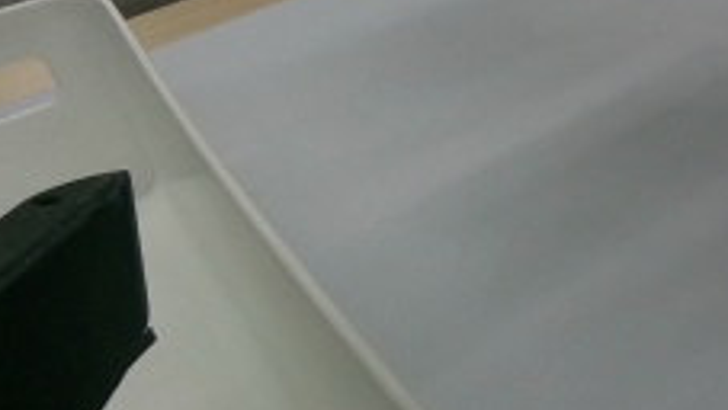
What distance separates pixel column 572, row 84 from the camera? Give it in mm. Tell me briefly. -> Pixel column 572, row 84 is at a depth of 359 mm.
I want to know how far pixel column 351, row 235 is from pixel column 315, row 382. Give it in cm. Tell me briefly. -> Pixel column 351, row 235 and pixel column 315, row 382 sit about 11.0 cm from each other.
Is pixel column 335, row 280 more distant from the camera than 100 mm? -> Yes
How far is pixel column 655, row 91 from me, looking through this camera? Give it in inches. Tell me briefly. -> Along the camera's viewing axis, pixel column 655, row 91 is 13.8 in out.
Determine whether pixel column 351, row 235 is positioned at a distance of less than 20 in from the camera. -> Yes
